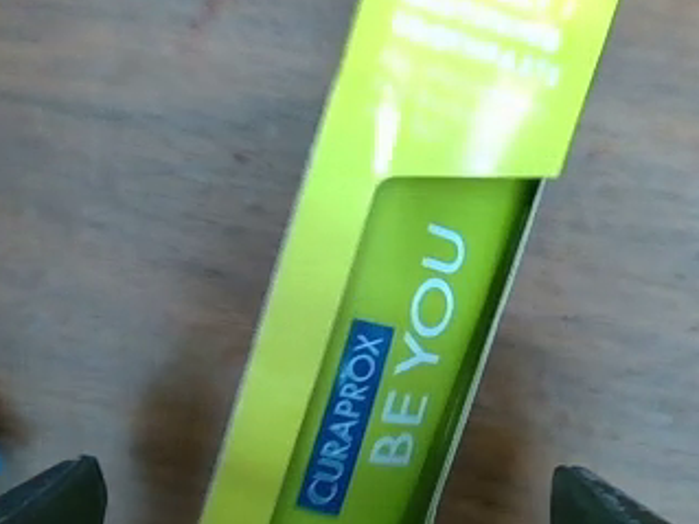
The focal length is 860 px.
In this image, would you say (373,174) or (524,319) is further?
(524,319)

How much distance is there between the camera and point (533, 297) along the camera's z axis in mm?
161

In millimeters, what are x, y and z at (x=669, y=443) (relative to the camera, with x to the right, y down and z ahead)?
(62, 35, 162)

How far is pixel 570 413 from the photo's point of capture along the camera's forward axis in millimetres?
163

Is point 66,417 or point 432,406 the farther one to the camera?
point 66,417

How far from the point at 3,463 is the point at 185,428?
0.122 ft

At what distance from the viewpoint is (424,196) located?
13.1 cm

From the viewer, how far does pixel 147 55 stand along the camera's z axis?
16.1 cm

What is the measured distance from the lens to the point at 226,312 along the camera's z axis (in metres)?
0.16

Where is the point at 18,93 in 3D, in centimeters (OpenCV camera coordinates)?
(-6.1, -3.1, 16.2)

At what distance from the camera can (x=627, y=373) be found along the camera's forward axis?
0.530 feet

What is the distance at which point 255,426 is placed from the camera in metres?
0.13

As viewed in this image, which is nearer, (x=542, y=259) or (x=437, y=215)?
(x=437, y=215)

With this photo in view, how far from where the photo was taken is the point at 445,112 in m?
0.12

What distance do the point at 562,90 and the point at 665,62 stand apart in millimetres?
44

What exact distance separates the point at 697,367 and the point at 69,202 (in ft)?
0.41

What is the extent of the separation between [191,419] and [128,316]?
0.076ft

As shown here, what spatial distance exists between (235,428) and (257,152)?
0.06 m

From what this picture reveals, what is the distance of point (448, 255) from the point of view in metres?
0.14

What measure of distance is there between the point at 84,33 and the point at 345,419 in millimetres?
86

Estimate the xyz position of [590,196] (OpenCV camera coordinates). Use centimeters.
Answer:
(4.5, -1.2, 16.0)
